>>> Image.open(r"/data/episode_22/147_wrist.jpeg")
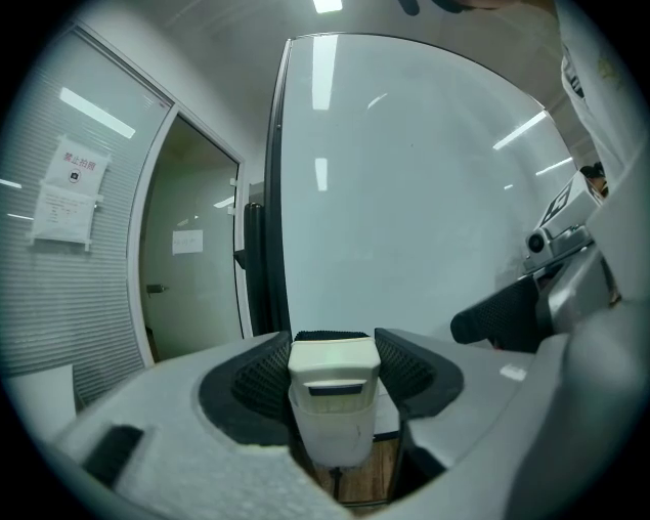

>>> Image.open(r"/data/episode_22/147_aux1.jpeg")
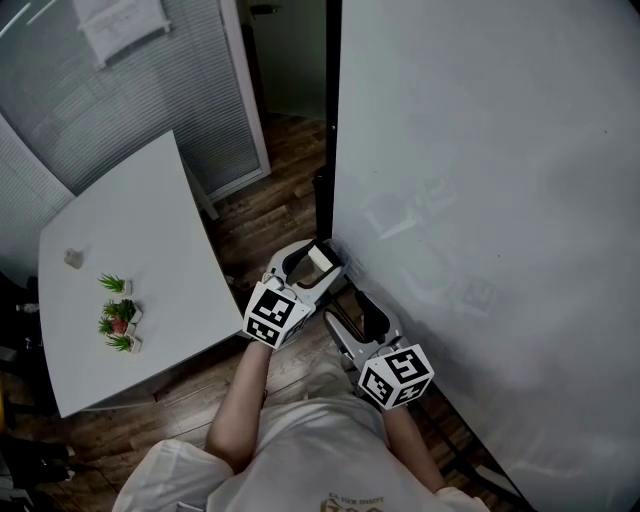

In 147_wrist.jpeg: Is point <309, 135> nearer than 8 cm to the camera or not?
no
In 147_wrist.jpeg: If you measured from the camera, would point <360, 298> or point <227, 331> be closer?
point <360, 298>
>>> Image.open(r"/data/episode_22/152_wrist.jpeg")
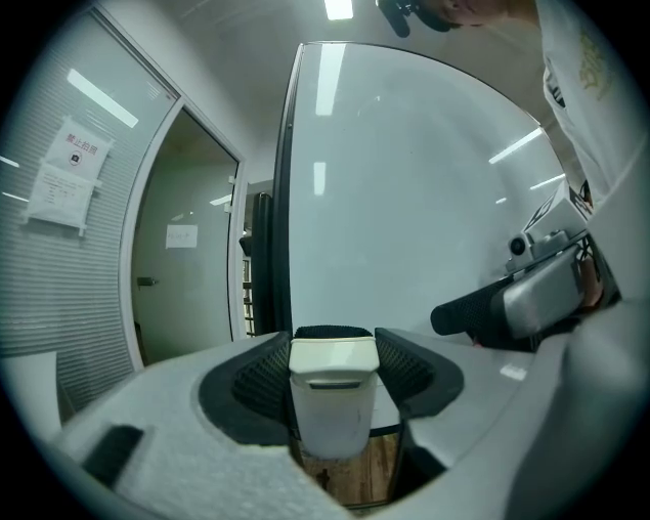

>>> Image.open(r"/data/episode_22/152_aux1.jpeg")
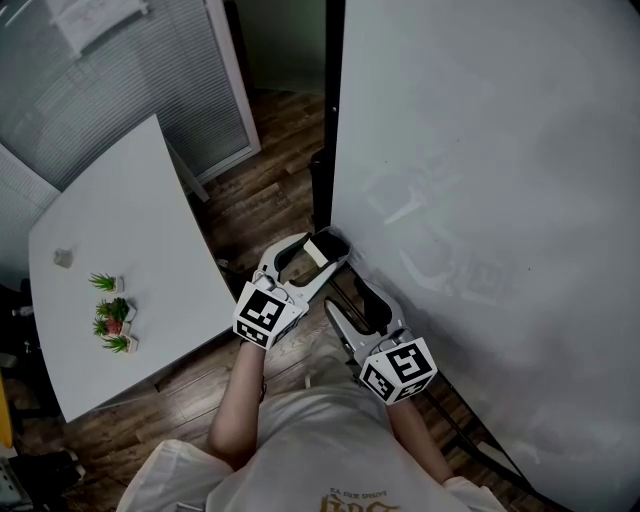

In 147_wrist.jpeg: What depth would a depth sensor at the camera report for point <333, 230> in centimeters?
15.2
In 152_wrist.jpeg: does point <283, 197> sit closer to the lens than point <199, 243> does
yes
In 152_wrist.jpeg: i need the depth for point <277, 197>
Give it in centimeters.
16.1
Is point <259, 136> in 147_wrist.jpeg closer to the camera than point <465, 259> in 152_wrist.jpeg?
no
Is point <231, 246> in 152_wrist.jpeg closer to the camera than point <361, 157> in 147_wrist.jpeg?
no
